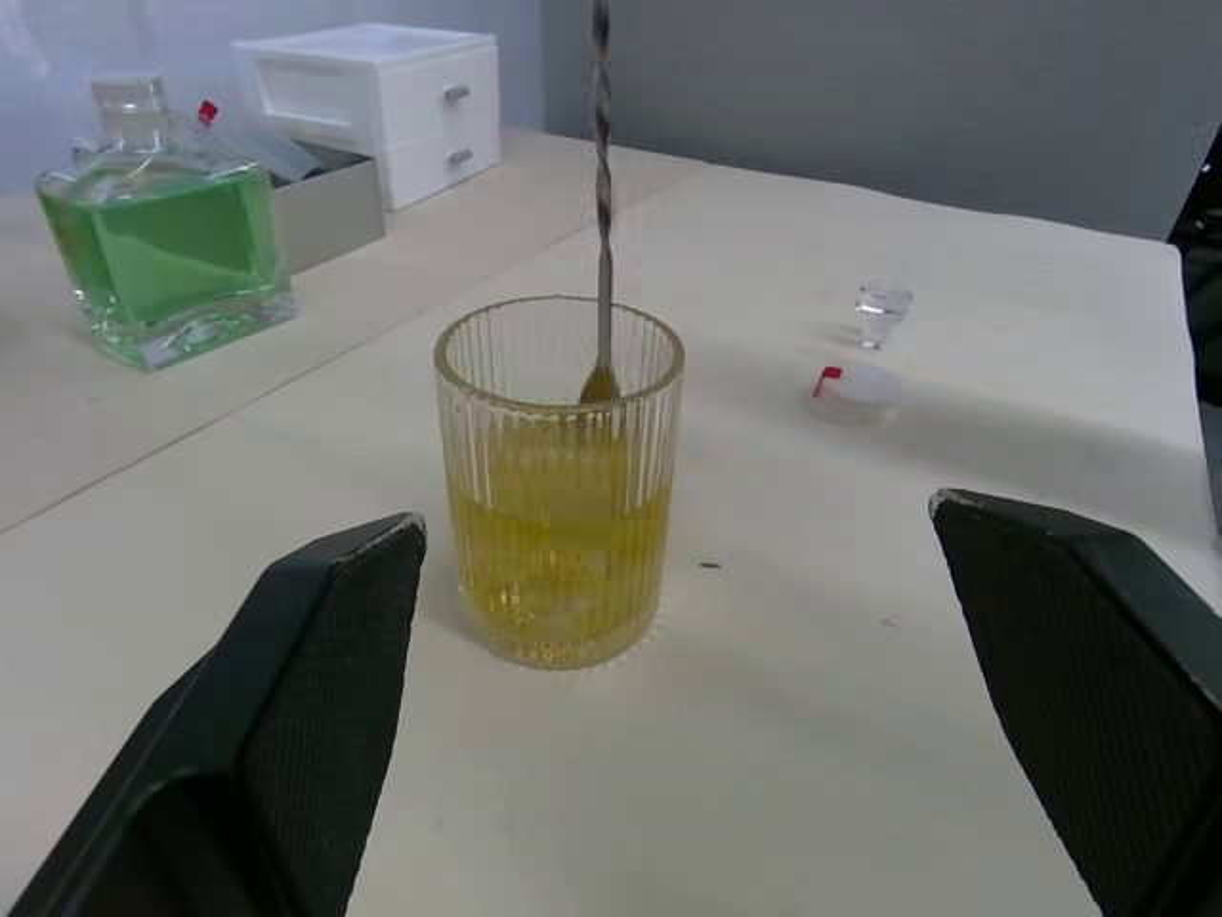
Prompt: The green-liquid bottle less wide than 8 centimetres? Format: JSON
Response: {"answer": false}

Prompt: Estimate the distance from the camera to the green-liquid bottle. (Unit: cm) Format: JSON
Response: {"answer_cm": 36.0}

